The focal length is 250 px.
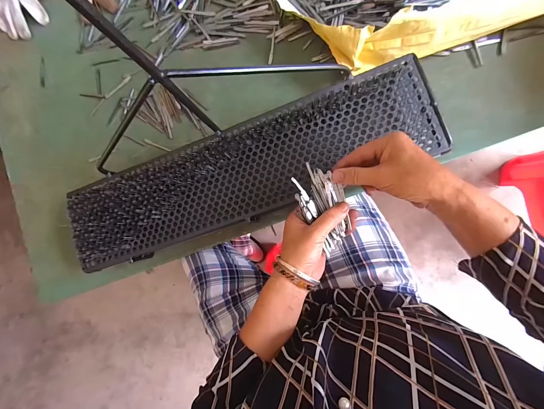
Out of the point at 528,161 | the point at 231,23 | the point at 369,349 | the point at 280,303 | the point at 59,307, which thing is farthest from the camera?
the point at 59,307

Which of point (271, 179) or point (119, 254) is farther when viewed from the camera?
point (119, 254)

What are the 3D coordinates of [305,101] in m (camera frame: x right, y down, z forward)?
(0.051, -0.154, 0.374)

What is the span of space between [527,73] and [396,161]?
0.330 metres

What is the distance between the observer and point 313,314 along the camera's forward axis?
0.378 meters

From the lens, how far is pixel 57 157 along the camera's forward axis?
0.531 metres

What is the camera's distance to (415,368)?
0.709 feet

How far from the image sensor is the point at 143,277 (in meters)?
1.131

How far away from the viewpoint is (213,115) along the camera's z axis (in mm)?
485

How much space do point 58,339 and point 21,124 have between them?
4.147 ft

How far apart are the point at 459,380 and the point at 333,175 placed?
22.1 centimetres

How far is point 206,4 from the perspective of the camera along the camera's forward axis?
477 mm

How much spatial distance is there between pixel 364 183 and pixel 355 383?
200 mm

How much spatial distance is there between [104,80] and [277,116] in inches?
16.14

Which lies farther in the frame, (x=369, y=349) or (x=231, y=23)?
(x=231, y=23)

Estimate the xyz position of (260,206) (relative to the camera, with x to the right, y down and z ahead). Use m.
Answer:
(-0.018, 0.003, 0.380)

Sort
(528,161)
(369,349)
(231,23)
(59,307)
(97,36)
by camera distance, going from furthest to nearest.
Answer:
(59,307) > (528,161) > (97,36) > (231,23) > (369,349)

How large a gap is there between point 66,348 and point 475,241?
1.765m

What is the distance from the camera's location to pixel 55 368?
1296 mm

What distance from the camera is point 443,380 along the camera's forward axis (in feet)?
0.652

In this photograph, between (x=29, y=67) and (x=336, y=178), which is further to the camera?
(x=29, y=67)

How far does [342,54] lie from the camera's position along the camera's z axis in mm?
383

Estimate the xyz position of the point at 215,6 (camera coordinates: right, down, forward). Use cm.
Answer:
(-10.7, -37.6, 47.4)
